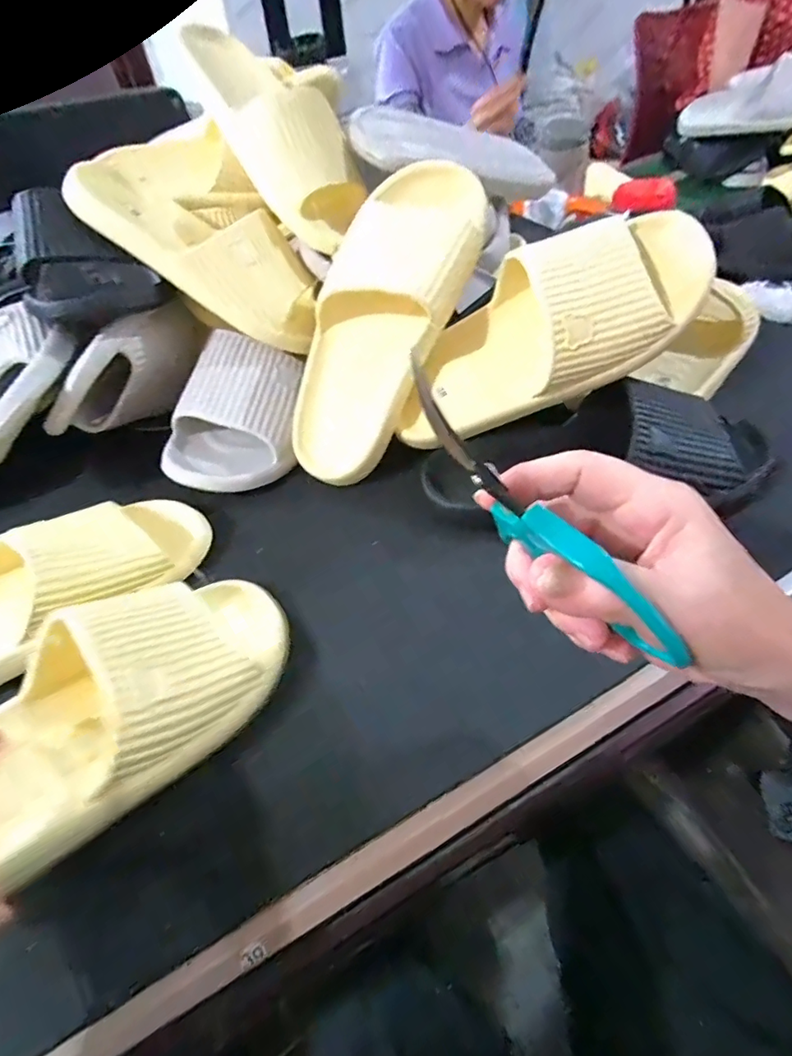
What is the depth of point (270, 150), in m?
0.420
